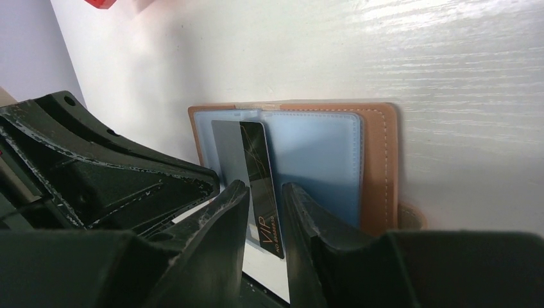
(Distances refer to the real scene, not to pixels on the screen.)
The straight-line distance between the spot at <81, 89> and the spot at <125, 54> is 333 mm.
The camera depth at the spot at <81, 89> is 548 mm.
The depth of the spot at <100, 218> is 171 mm.
For the spot at <125, 54> versus the spot at <425, 197>, closer to the camera is the spot at <425, 197>.
The image puts the spot at <204, 76> at a depth of 194 mm.
The 3D distance between the spot at <204, 76> and the spot at <407, 71> comes to 137 mm.
From the spot at <89, 15> to the spot at <100, 218> it is 310 mm.
